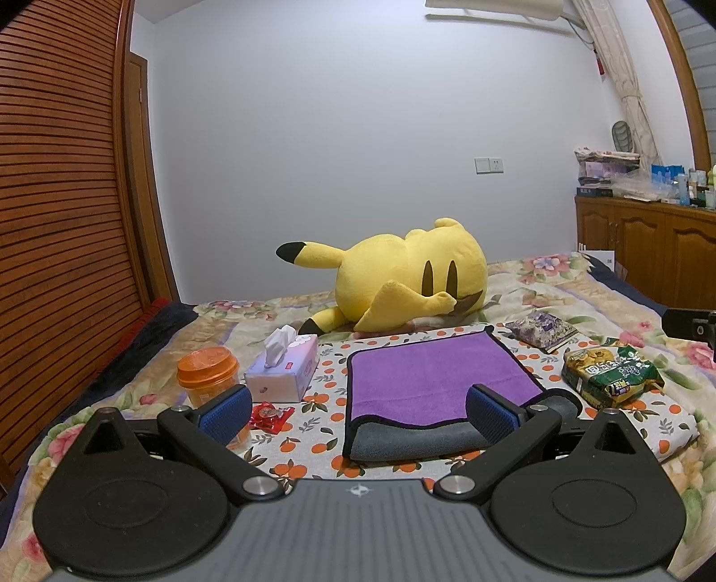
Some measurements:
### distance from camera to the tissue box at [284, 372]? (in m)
0.500

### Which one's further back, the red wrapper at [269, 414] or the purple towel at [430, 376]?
purple towel

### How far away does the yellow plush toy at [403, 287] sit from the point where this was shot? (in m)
0.697

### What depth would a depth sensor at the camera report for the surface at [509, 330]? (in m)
0.658

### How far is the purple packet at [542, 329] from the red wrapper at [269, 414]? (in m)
0.506

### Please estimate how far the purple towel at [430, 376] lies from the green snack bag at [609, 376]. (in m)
0.288

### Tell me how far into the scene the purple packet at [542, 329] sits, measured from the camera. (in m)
0.569

